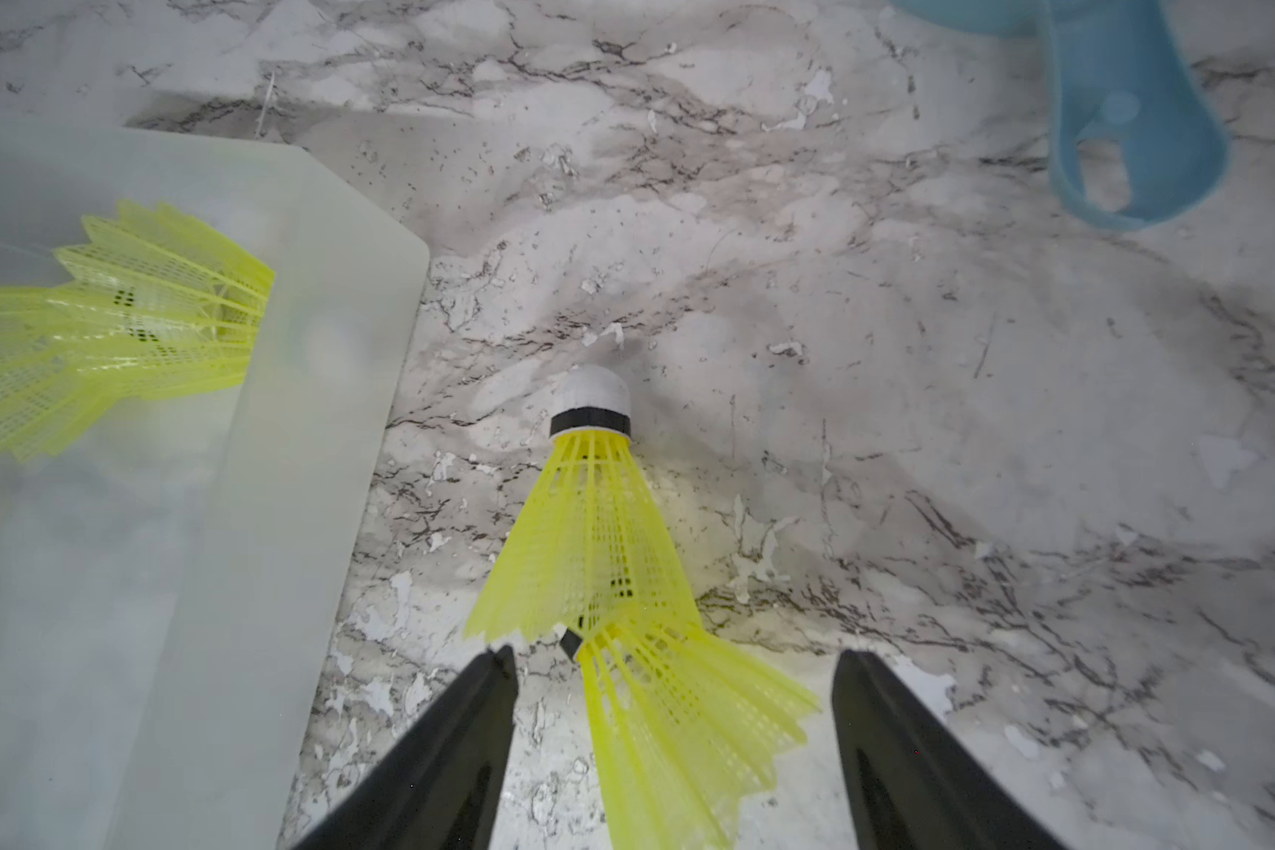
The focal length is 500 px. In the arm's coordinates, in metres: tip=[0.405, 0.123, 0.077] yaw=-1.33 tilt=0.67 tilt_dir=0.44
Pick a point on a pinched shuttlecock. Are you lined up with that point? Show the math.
Pinched shuttlecock: at (146, 330)
Where the gripper would land, going straight down: (694, 615)
Error right in the image ≈ -0.174 m
Error up in the image ≈ 0.082 m
Image right, in the arm's axes = (cos(yaw), sin(yaw)) = (cos(-1.33), sin(-1.33)) = (0.238, -0.971)
Image up, in the arm's axes = (-sin(yaw), cos(yaw)) = (0.971, 0.238)
Move = error right * image right + error up * image up = -0.174 * (0.238, -0.971) + 0.082 * (0.971, 0.238) = (0.038, 0.188) m
New position = tip + move = (0.405, 0.123) + (0.038, 0.188) = (0.443, 0.311) m
Length of the move = sqrt(0.038^2 + 0.188^2) = 0.192 m
Lined up (within 0.02 m)? 0.192 >= 0.02, so no
